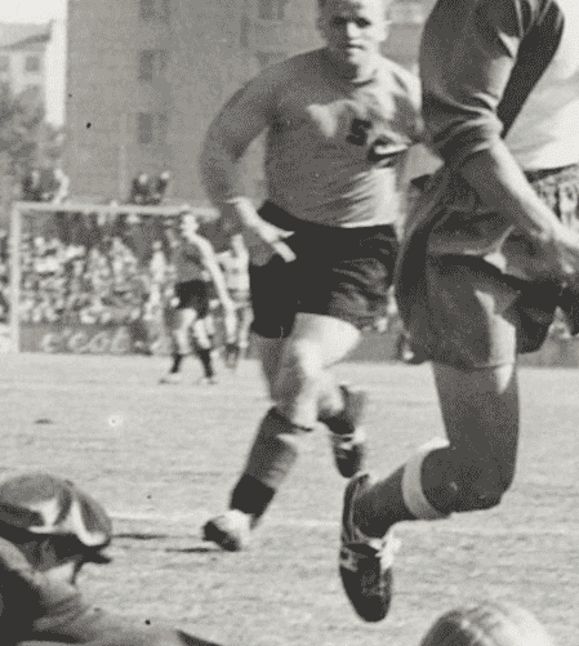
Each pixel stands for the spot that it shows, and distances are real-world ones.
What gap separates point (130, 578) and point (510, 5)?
9.65 feet

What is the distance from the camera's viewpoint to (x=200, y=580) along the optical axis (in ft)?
27.8

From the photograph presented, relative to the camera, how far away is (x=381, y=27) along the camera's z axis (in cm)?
1008

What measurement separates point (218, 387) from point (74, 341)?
1876 centimetres

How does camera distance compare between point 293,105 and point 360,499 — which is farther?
point 293,105

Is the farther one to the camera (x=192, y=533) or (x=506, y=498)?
(x=506, y=498)

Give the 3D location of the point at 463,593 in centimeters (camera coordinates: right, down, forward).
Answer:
(50, 78, 828)

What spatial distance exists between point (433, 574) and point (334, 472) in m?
5.63

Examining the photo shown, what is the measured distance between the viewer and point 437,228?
640 centimetres

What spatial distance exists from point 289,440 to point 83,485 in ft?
11.4

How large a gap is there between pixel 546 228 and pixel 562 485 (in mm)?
7499

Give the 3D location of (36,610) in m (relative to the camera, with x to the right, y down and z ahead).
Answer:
(-0.51, 0.58, 5.83)

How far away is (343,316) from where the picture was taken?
10.1 meters

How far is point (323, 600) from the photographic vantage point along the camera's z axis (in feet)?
26.3

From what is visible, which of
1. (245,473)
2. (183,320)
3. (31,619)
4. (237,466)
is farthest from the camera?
(183,320)

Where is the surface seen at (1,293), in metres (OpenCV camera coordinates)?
(-5.47, -0.57, 54.97)

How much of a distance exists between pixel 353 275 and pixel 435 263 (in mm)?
3732

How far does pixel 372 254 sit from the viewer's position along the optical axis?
33.5 feet

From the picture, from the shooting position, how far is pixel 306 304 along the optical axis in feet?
33.1

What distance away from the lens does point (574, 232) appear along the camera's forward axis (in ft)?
20.2

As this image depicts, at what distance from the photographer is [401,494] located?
7.02 m

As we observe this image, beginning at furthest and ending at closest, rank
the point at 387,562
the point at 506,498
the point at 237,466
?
1. the point at 237,466
2. the point at 506,498
3. the point at 387,562

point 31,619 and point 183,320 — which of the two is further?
point 183,320
